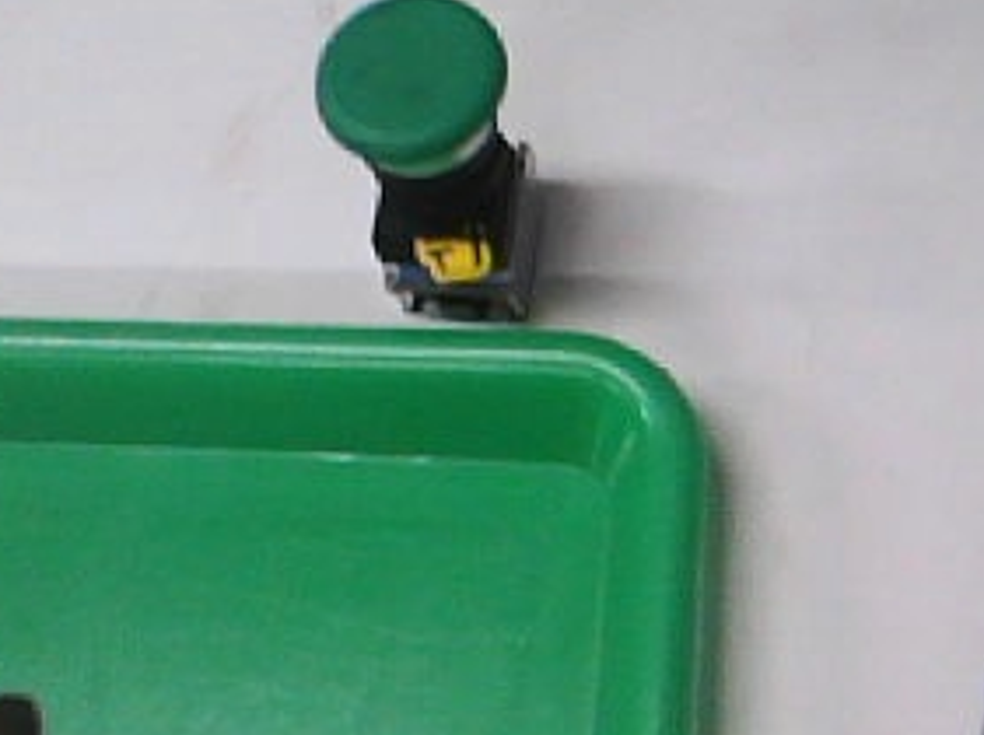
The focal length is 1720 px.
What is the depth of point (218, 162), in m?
0.425
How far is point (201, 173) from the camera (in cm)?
42.5
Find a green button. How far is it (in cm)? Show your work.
Position in the image: (418, 61)
Edges: (320, 84), (502, 84)
Apparent size = 502 - 320 = 182 px
Actual size: about 3.6 cm
Depth = focal length * actual size / apparent size = 1720 * 3.6 / 182 = 34.0 cm
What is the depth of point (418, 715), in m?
0.354
